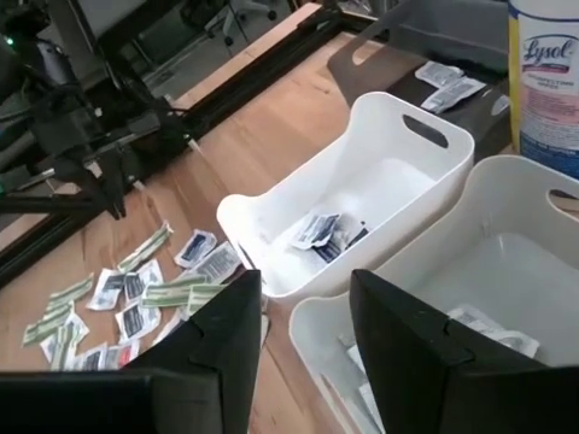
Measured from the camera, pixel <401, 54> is 49.3 centimetres away.
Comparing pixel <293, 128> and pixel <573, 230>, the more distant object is pixel <293, 128>.
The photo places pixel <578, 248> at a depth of 26.3 centimetres.
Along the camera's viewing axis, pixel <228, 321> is 7.3 centimetres out.
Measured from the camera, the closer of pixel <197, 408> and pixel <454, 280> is pixel <197, 408>.
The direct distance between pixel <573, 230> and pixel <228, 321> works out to 26.8 centimetres.
